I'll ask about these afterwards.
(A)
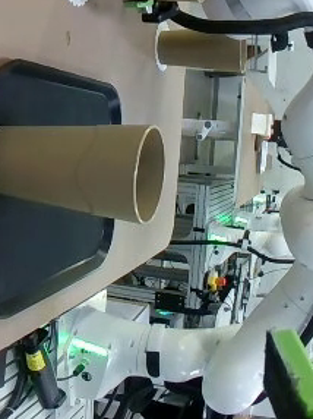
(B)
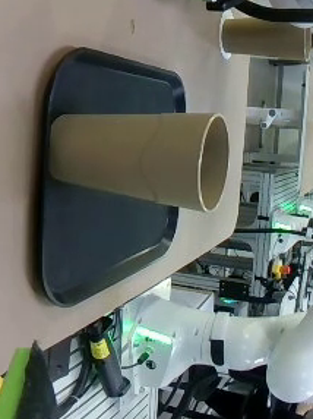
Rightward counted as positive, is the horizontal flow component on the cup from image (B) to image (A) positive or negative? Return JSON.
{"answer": "negative"}

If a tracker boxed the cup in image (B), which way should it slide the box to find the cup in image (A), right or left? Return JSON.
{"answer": "left"}

